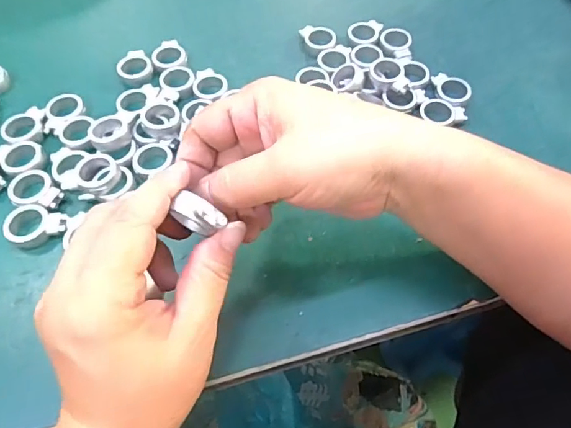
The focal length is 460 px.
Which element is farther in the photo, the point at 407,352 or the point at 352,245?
the point at 407,352

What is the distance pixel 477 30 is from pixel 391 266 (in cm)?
23.5

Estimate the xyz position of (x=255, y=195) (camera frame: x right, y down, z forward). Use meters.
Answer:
(-0.013, -0.008, 0.203)

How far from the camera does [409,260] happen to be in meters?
0.274

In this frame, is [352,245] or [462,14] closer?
[352,245]

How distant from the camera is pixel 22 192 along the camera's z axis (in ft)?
1.023

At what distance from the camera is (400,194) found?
0.689 ft

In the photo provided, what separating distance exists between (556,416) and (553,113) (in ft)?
0.700

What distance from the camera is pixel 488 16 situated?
0.379m

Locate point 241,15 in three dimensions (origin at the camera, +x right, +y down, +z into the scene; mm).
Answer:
(-38, -174, 402)

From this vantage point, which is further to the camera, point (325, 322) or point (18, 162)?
point (18, 162)

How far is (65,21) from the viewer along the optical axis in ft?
1.348

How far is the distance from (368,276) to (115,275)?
0.471 feet

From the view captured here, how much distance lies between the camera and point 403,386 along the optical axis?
60.7 cm

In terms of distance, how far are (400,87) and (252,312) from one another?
0.611 feet

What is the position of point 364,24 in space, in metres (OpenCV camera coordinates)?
(0.065, -0.155, 0.366)

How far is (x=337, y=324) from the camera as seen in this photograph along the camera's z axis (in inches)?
10.20

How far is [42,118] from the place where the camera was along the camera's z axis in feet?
1.114

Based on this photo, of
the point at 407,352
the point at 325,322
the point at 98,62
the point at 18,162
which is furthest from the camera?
the point at 407,352

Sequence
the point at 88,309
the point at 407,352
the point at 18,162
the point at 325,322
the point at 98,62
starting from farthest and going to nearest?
the point at 407,352 → the point at 98,62 → the point at 18,162 → the point at 325,322 → the point at 88,309

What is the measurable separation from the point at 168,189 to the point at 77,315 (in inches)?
2.38

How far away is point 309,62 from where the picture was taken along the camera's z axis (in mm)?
361

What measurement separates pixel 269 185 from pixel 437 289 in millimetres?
129
